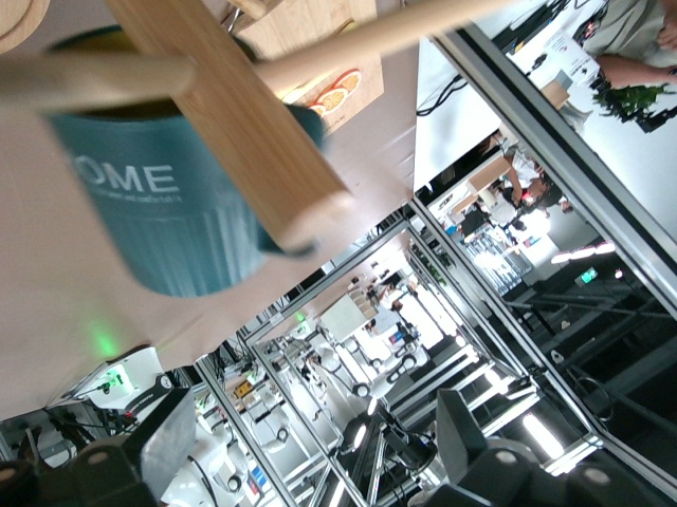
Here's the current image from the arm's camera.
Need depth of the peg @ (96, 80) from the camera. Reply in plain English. Approximately 10.3 cm.
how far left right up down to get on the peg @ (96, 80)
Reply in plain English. Approximately 5.2 cm to the left and 11.2 cm up.
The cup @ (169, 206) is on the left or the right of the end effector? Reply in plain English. Left!
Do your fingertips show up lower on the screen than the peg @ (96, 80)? Yes.
